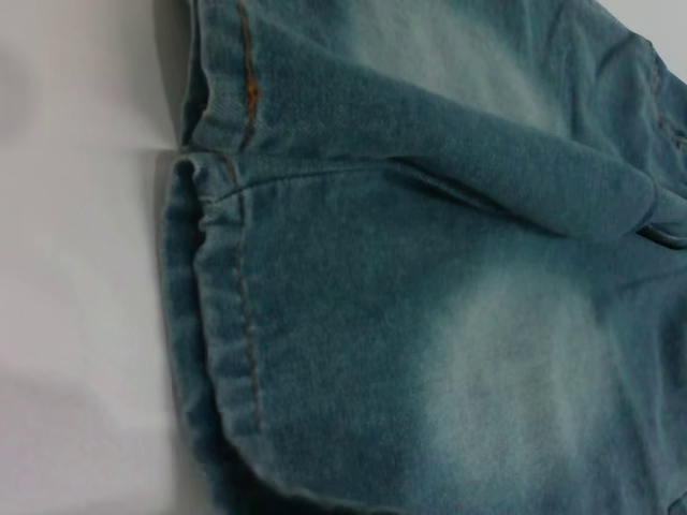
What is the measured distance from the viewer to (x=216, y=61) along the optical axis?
0.19 metres

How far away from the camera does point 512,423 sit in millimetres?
287

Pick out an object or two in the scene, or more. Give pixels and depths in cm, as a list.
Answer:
- hem (231, 323): 19.8 cm

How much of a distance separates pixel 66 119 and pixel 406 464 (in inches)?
6.26

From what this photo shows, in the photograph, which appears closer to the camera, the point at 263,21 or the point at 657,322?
the point at 263,21

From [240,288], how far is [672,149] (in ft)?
1.35

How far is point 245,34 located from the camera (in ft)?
0.64

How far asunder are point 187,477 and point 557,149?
205 millimetres

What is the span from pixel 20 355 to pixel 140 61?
95 millimetres

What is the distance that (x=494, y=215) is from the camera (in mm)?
303

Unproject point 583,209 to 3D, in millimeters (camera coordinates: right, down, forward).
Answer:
(116, -24, 308)

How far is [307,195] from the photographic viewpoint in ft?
0.75

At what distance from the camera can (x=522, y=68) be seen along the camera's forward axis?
367 millimetres

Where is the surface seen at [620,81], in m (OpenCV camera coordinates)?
(0.193, -0.122, 0.448)

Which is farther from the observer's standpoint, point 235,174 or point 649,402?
point 649,402

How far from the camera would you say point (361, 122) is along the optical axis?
8.56 inches

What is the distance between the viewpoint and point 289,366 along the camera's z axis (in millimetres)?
209

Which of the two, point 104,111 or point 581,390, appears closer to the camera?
point 104,111
